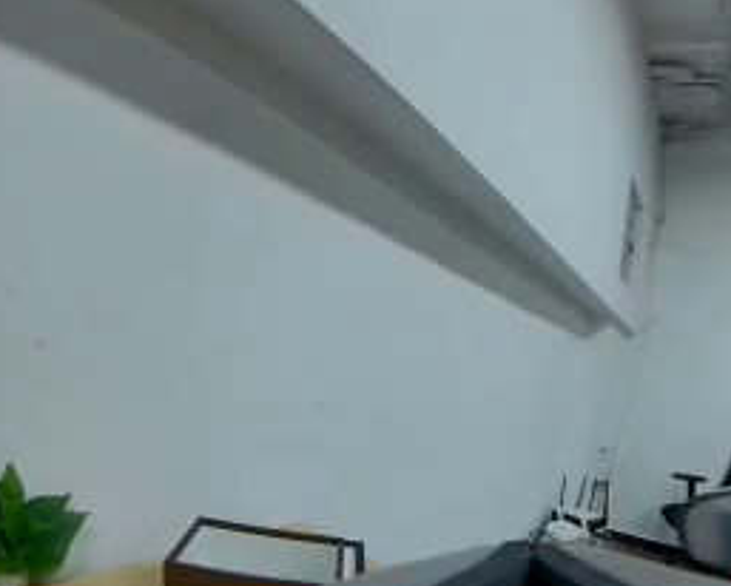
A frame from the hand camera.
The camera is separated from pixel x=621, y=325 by 2.20m.
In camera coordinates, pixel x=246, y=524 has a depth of 0.58m.
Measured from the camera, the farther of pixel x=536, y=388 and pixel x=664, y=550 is pixel x=664, y=550.
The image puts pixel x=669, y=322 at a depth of 2.45m.
